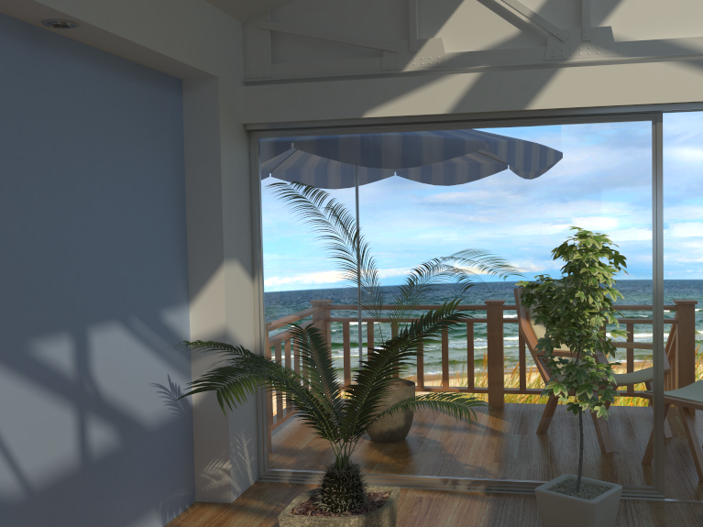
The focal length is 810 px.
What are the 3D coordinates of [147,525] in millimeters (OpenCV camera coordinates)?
(-947, 1216, 3818)

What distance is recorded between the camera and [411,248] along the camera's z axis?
14.4 ft

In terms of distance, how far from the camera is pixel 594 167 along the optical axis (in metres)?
4.13

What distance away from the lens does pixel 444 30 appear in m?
4.26

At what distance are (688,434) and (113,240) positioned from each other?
319cm

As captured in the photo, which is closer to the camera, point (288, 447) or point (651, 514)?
point (651, 514)

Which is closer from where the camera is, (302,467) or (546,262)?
(546,262)

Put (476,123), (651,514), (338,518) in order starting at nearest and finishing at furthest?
1. (338,518)
2. (651,514)
3. (476,123)

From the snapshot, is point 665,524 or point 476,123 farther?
point 476,123

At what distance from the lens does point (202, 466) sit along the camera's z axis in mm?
4297

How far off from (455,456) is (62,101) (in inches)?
105

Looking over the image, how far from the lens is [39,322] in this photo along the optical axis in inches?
120

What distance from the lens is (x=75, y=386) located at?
10.7 feet

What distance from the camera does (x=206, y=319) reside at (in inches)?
167

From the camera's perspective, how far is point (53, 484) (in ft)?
10.3

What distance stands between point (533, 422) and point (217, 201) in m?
2.02

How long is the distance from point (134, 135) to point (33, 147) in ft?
2.45

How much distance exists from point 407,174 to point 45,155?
6.34ft

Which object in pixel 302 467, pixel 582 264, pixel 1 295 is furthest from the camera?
pixel 302 467

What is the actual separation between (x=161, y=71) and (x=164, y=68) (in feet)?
0.25

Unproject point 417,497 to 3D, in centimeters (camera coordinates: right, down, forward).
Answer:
(35, 123, 426)

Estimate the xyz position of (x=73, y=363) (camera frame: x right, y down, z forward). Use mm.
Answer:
(-1097, 395, 3263)

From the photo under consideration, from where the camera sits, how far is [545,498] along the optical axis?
3.59 m
